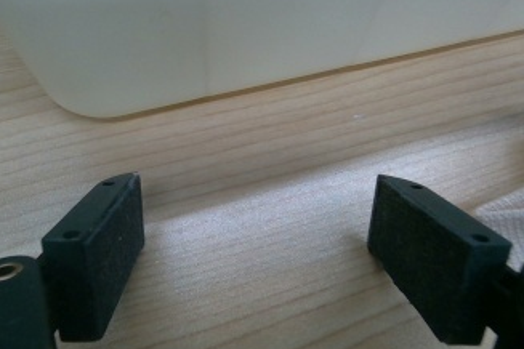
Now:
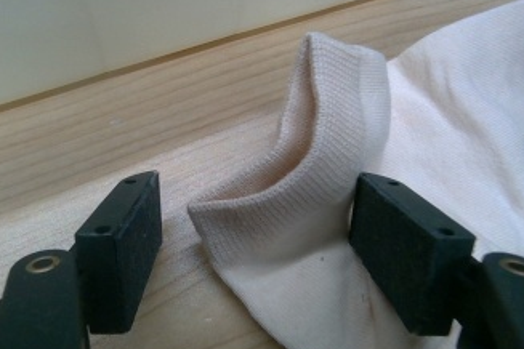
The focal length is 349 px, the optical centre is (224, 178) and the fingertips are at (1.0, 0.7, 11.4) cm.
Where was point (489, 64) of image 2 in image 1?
out of view
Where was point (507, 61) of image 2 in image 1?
out of view
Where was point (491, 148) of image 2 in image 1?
out of view
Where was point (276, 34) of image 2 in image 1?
[507, 43]
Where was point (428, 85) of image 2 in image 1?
out of view
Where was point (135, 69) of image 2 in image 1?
[368, 66]
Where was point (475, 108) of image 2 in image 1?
out of view
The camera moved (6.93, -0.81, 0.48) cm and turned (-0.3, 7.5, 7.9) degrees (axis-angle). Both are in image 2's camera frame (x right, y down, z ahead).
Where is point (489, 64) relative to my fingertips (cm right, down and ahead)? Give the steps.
In image 1: out of view, so can't triangulate
Depth by eye ≈ 12.9 cm
Right of the camera = (x - centre x) * depth / focal length = (489 - 224) * 12.9 / 349 = 9.8 cm
Down from the camera = (y - centre y) * depth / focal length = (64 - 178) * 12.9 / 349 = -4.2 cm
From the fingertips = (right, down, depth) - fingertips = (9.8, -4.2, 12.9) - (1.0, 0.7, 11.4) = (8.8, -4.9, 1.5) cm
Would closing now pinch that exact spot? no
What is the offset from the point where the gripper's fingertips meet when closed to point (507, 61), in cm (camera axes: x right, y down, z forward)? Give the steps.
In image 1: out of view, so can't triangulate
Depth by eye ≈ 13.0 cm
Right of the camera = (x - centre x) * depth / focal length = (507 - 224) * 13.0 / 349 = 10.5 cm
Down from the camera = (y - centre y) * depth / focal length = (61 - 178) * 13.0 / 349 = -4.4 cm
From the fingertips = (right, down, depth) - fingertips = (10.5, -4.4, 13.0) - (1.0, 0.7, 11.4) = (9.5, -5.1, 1.6) cm
Would closing now pinch that exact spot? no
